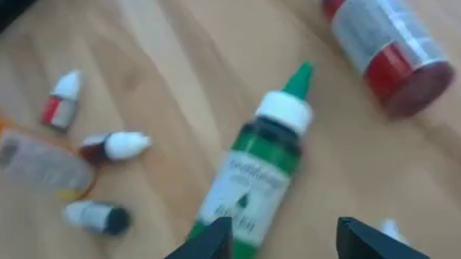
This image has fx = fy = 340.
In top-left-origin pixel coordinates, is the y of the green cap seen at (x=297, y=87) minus the y of the green-capped bottle seen at (x=251, y=185) positive or negative? negative
If you pan a magnifier upward starting at the photo's bottom edge, which of the green-capped bottle seen at (x=251, y=185) or the green cap seen at (x=297, y=87) does it pass over first? the green-capped bottle
